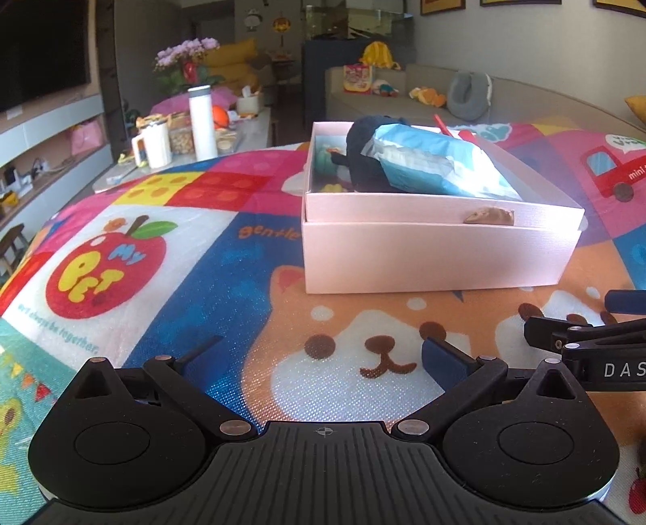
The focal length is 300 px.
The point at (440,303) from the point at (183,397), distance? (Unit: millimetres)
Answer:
155
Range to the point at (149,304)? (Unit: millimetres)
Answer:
176
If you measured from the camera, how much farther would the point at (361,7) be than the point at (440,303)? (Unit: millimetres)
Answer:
1727
